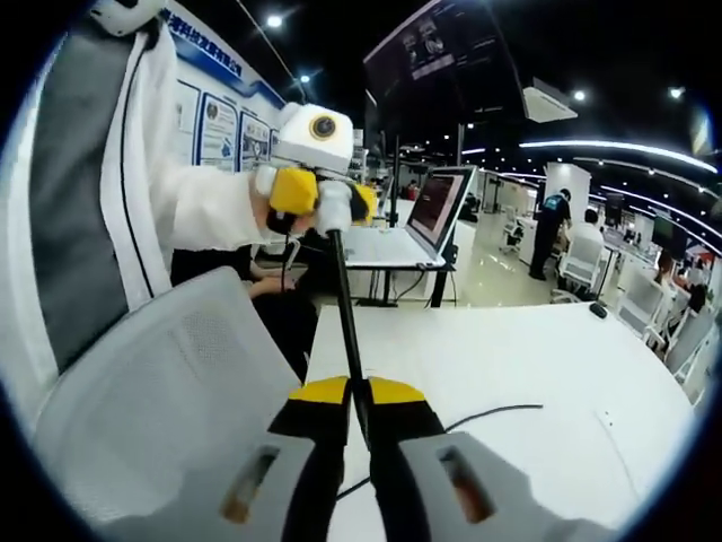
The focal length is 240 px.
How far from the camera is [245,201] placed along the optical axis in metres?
0.259

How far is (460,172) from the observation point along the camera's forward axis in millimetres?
521

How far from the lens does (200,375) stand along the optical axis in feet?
0.676

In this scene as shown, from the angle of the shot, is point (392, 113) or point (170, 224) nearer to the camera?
point (170, 224)

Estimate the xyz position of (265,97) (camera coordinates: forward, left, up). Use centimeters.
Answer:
(234.0, 126.4, 232.9)

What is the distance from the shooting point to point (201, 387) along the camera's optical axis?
20.1cm

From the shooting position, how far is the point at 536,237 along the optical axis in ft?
9.438

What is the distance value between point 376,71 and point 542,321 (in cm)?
100.2

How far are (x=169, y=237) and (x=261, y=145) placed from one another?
116.55 inches

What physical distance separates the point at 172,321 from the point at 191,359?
1.87 inches

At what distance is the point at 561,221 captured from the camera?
8.176 ft

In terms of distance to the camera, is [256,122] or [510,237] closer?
[256,122]

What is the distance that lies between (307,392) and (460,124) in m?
0.631

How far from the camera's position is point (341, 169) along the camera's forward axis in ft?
0.713

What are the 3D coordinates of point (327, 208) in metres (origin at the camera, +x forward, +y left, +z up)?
(0.110, 0.016, 0.031)

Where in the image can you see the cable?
(345, 304)

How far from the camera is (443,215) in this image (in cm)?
56.8

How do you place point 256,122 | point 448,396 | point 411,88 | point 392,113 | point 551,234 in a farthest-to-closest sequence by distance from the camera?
point 551,234 → point 256,122 → point 392,113 → point 411,88 → point 448,396
